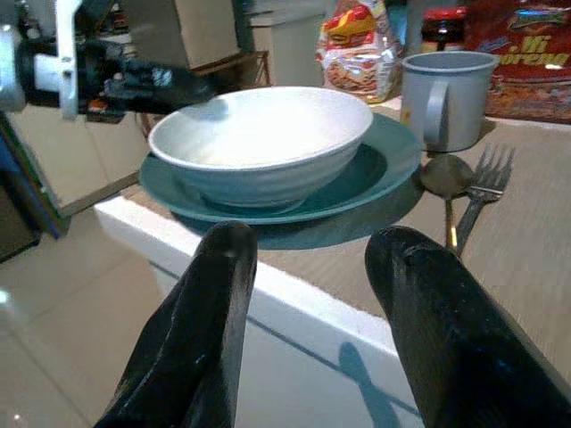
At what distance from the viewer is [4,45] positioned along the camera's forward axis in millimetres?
237

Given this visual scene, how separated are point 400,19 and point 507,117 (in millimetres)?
216

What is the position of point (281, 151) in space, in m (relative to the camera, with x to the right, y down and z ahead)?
(-0.005, -0.054, 0.328)

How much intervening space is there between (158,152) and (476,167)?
251mm

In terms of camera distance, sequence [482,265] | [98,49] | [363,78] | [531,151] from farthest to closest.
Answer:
[363,78] > [531,151] > [98,49] > [482,265]

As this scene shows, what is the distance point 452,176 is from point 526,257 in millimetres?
95

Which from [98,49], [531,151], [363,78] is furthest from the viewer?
[363,78]

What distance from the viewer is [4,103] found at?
247 mm

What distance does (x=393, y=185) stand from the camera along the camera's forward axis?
0.777 ft

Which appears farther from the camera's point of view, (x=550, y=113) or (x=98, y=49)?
(x=550, y=113)

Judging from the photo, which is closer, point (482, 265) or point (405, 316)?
point (405, 316)

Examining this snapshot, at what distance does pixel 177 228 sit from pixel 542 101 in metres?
0.386

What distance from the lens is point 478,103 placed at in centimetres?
32.4

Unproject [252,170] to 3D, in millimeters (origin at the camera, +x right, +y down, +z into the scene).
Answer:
(-21, -24, 215)

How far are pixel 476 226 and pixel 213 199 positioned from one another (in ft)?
0.596

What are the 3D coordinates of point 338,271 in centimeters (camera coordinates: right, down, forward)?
(3.1, 3.7, 21.8)

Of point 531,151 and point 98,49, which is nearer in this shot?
point 98,49

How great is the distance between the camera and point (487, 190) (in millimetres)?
274

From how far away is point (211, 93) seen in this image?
31.7 cm

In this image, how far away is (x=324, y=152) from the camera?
0.221 metres

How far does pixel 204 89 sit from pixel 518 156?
0.282m

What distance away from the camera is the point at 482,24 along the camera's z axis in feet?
1.259

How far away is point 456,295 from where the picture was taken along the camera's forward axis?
67 millimetres
